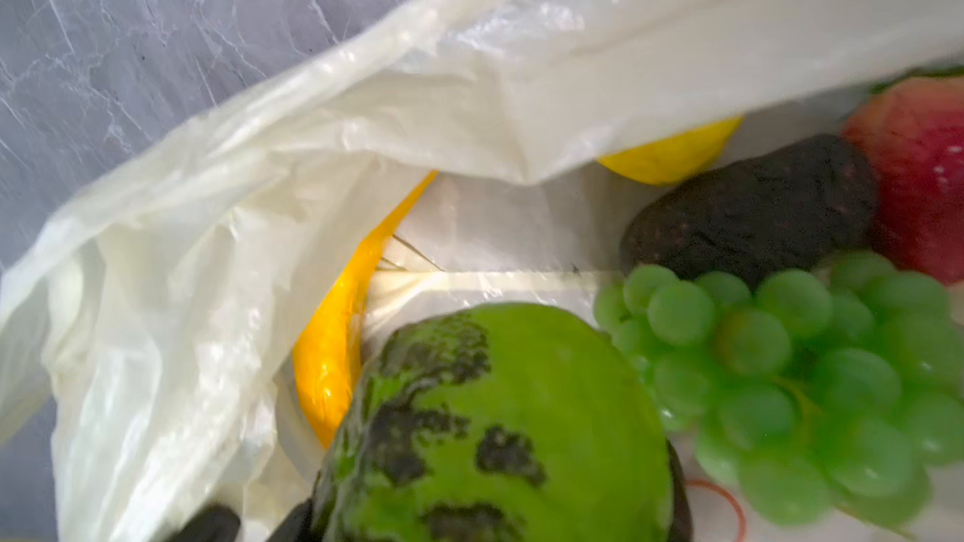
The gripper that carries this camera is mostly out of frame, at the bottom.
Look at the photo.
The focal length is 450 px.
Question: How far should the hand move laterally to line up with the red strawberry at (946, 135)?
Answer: 153 millimetres right

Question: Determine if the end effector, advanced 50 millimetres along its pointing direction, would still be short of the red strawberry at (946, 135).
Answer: yes

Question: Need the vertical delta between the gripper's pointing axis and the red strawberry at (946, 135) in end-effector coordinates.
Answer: 60 millimetres up

